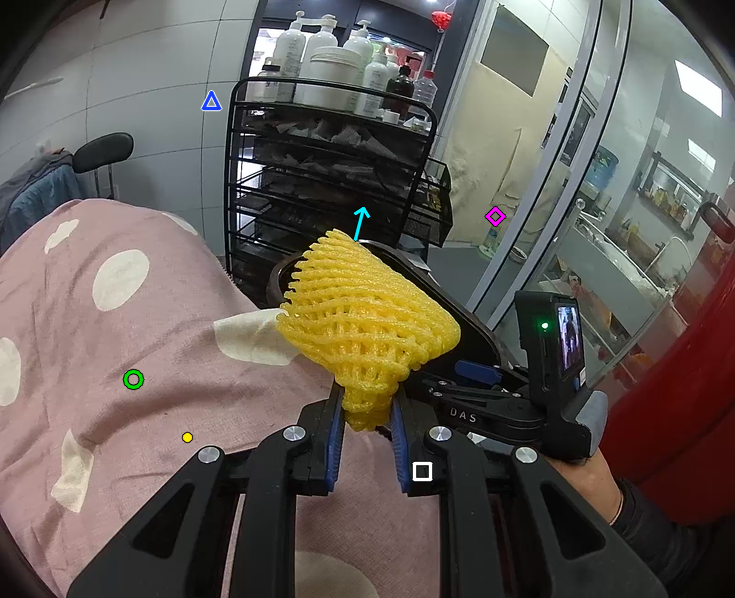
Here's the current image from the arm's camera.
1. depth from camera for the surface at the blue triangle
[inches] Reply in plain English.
Approximately 29.9 inches.
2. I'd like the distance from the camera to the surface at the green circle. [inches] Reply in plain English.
4.6 inches from the camera.
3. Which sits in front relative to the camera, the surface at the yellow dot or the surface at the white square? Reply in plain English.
The surface at the white square is in front.
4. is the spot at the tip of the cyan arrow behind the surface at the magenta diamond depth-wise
no
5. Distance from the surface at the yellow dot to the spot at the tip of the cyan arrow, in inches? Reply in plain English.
Straight line: 23.9 inches.
